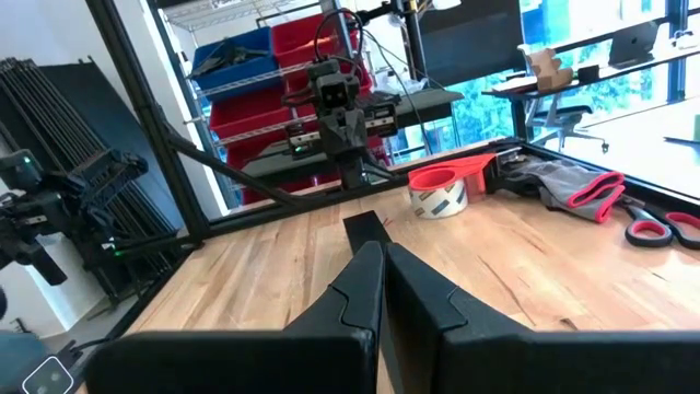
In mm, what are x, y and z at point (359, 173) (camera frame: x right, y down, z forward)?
(19, -52, 757)

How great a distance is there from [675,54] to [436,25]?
164.7 centimetres

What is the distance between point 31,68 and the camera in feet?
6.956

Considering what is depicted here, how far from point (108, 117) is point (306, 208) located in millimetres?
2417

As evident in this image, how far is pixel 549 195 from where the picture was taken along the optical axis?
1.644 ft

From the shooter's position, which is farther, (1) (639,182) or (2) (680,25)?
(2) (680,25)

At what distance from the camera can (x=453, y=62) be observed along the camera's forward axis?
314.4cm

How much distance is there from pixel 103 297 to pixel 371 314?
332.3 centimetres

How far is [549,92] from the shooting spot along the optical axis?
221.6 centimetres

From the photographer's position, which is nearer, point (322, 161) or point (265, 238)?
point (265, 238)

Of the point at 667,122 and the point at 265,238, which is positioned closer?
the point at 265,238

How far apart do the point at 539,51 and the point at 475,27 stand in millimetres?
1057

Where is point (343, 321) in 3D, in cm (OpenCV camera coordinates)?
(-0.1, 2.1, 6.0)

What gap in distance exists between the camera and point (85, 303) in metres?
2.562

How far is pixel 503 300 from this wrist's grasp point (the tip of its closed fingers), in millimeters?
303

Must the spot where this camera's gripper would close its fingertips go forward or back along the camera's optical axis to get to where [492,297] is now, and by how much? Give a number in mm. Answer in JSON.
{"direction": "forward", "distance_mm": 260}

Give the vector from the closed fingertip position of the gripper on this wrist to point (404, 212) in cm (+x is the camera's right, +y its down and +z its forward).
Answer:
(8.5, 0.8, 52.2)

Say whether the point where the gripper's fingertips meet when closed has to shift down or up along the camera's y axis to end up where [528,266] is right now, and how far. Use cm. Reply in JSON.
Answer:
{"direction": "down", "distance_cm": 5.9}

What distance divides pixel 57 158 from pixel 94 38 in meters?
0.906

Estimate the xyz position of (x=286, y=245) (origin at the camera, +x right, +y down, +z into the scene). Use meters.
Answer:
(-0.115, 0.085, 0.632)

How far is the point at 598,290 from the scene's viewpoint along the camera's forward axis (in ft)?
1.105

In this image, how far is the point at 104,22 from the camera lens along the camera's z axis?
0.637m

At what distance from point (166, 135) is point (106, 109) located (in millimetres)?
2303

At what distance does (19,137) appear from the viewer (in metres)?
2.146

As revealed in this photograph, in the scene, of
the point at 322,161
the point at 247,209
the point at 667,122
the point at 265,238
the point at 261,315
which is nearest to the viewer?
the point at 261,315

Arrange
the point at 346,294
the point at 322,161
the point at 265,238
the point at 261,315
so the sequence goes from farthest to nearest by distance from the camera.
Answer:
the point at 322,161, the point at 265,238, the point at 261,315, the point at 346,294

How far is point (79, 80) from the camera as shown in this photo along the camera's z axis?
2.358 meters
